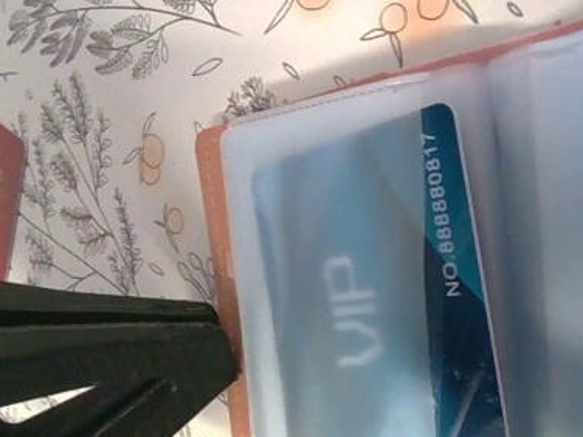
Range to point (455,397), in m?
0.107
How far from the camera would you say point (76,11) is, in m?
0.207
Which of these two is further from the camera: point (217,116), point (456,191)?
point (217,116)
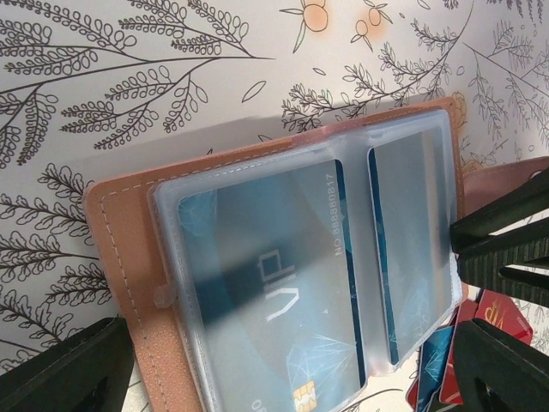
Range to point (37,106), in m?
0.086
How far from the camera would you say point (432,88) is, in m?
0.165
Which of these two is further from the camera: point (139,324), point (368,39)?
point (368,39)
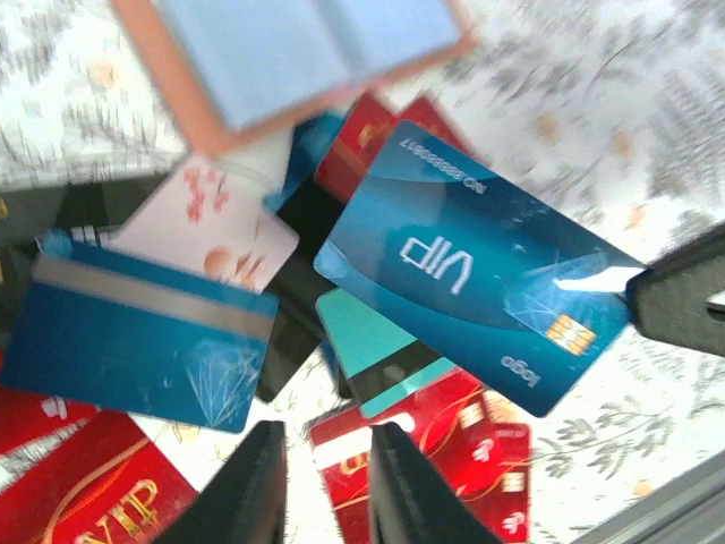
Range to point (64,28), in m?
0.173
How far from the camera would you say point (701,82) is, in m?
0.342
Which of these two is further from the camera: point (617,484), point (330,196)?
point (617,484)
